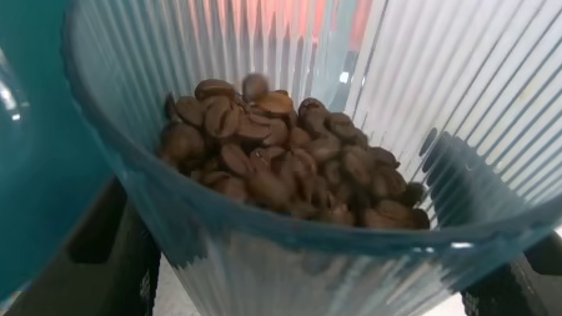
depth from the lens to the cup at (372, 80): 14.4 cm
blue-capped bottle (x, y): not in this picture
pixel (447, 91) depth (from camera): 12.5 cm
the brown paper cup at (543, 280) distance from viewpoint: no brown paper cup in this image
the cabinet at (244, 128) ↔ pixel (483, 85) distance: cabinet not found
